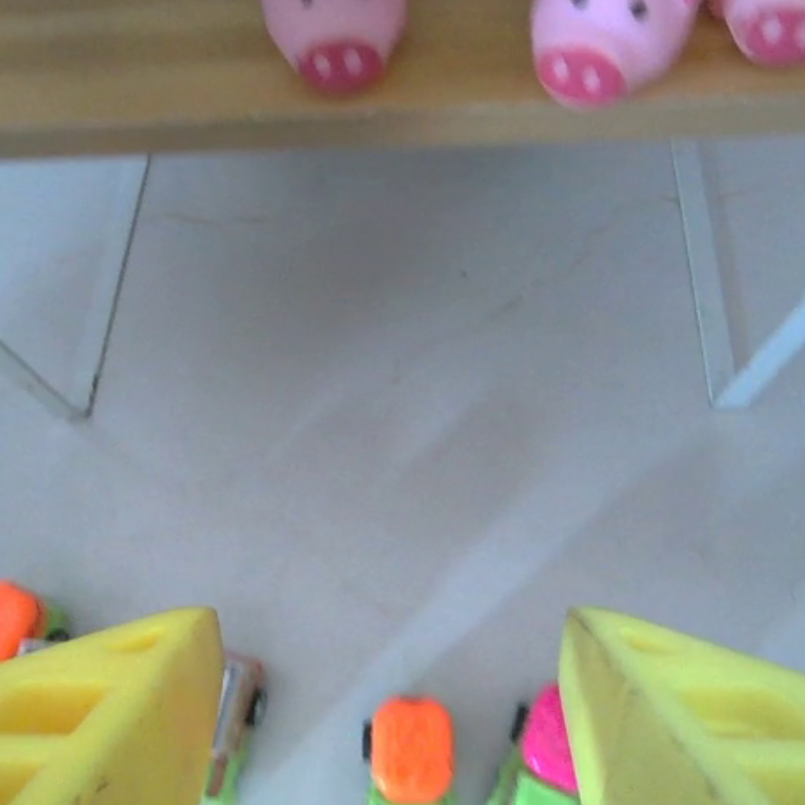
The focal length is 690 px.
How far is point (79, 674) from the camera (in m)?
0.07
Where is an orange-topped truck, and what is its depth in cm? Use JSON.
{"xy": [409, 749], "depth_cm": 21.1}
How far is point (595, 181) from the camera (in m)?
0.34
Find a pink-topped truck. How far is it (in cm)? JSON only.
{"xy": [541, 756], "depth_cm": 20.9}
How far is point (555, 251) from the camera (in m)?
0.32
